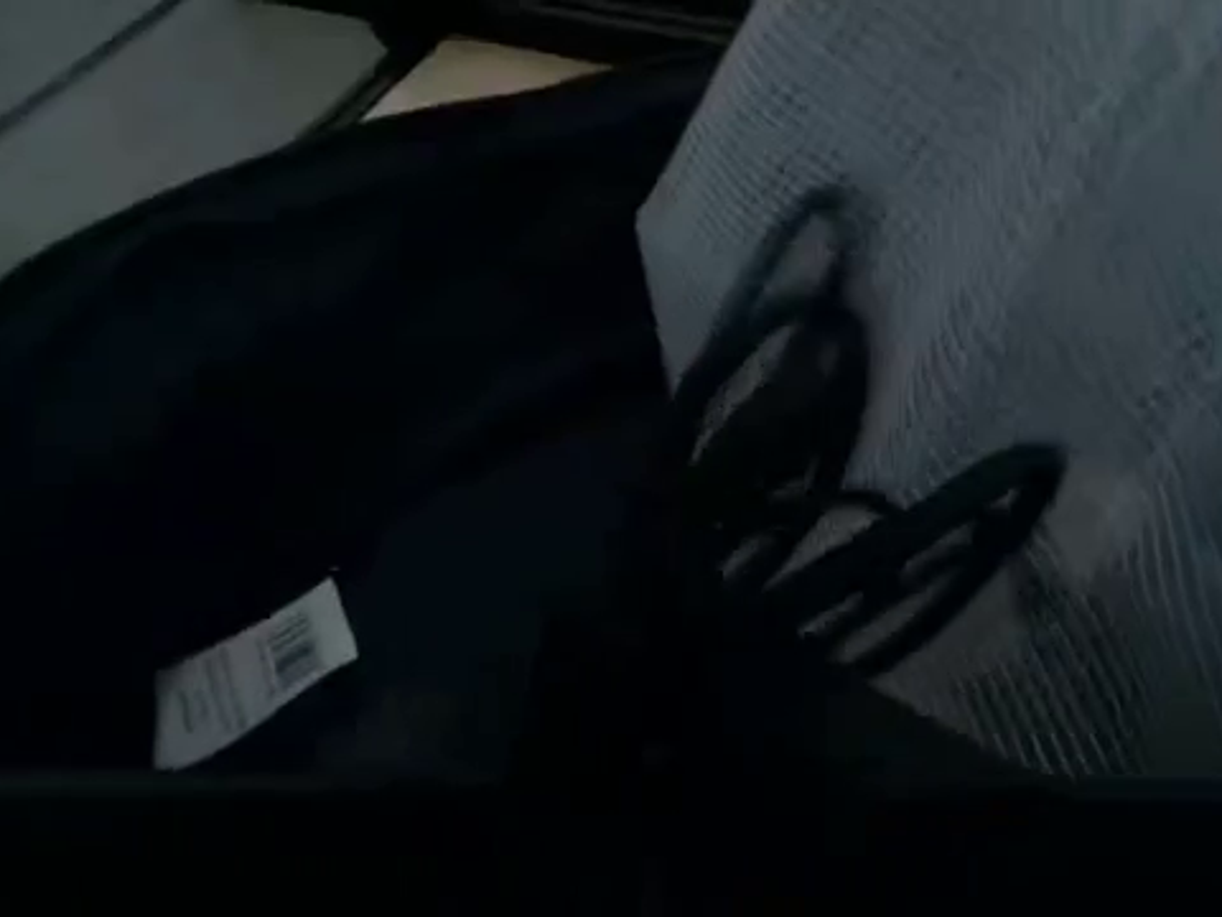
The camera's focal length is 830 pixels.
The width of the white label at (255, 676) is 0.023 metres.
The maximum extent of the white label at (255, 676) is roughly 0.055 metres.
